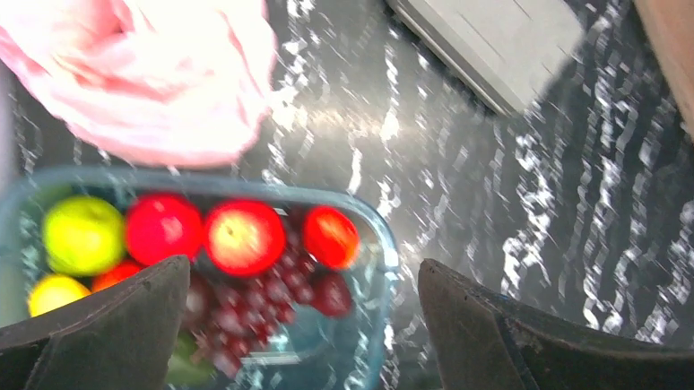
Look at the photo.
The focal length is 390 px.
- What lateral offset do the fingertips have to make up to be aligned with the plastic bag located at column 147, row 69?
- 10.9 cm to the left, more or less.
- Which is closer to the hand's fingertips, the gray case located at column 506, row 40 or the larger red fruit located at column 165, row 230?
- The answer is the larger red fruit.
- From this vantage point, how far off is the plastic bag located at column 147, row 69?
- Estimated at 26.7 cm.
